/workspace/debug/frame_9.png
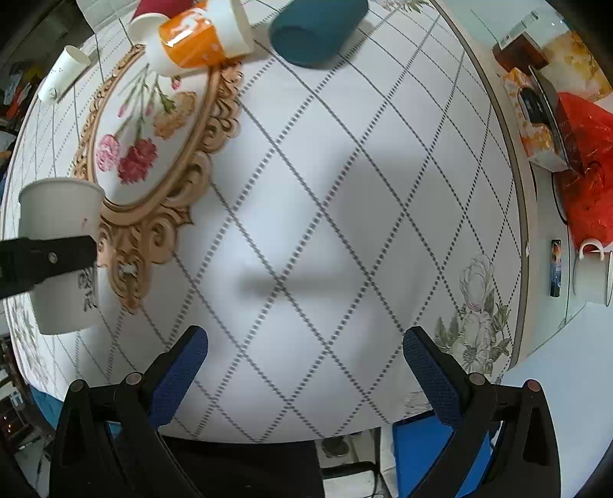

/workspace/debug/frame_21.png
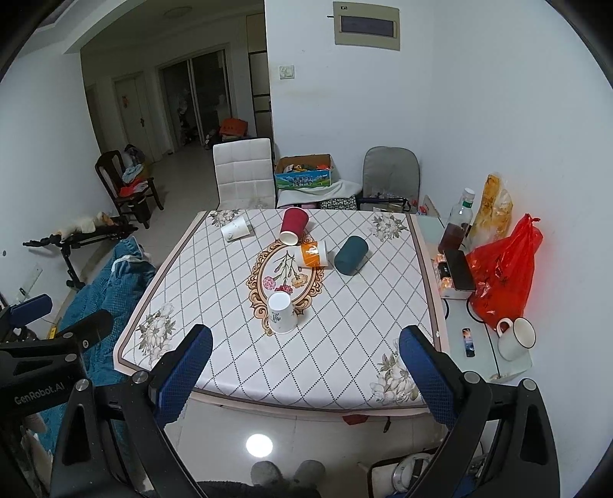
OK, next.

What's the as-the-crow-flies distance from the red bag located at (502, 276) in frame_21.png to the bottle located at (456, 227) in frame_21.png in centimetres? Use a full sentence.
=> The Euclidean distance from the red bag located at (502, 276) in frame_21.png to the bottle located at (456, 227) in frame_21.png measures 26.2 cm.
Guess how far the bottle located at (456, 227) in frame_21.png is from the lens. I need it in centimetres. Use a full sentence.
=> The bottle located at (456, 227) in frame_21.png lies at roughly 70.5 cm from the camera.
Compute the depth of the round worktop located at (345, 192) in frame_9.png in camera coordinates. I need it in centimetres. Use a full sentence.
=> The camera is separated from the round worktop located at (345, 192) in frame_9.png by 17.2 cm.
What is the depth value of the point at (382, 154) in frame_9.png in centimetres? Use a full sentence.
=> From the lens, the point at (382, 154) in frame_9.png is about 17.1 cm away.
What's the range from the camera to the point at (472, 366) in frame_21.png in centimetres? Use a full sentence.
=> Along the camera's viewing axis, the point at (472, 366) in frame_21.png is 49.0 cm out.
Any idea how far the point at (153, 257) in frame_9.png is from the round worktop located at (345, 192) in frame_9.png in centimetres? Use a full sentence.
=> Going straight from the point at (153, 257) in frame_9.png to the round worktop located at (345, 192) in frame_9.png covers 16.8 cm.
